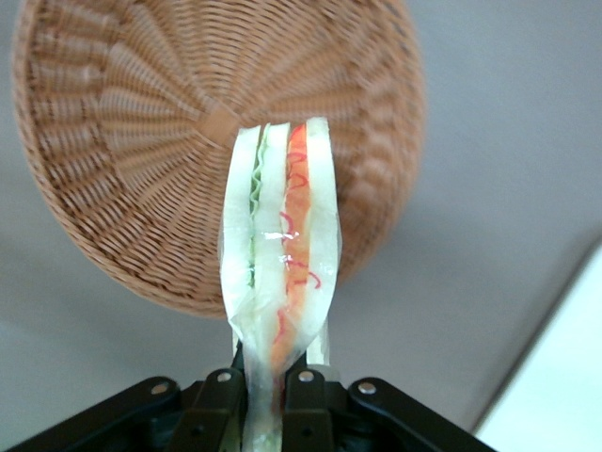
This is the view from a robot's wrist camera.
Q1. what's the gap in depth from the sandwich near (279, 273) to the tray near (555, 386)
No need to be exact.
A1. 185 millimetres.

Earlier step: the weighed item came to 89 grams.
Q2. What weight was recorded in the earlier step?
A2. 89 grams

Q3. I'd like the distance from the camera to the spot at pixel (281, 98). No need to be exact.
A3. 278 millimetres.

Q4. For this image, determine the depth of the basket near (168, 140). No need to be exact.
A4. 300 millimetres.

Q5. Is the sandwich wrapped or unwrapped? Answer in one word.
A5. Wrapped

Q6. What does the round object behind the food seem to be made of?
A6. Woven wicker or rattan

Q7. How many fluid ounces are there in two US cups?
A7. There are 16 US fluid ounces in two US cups.

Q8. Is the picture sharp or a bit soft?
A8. The picture is a bit soft and slightly blurry.

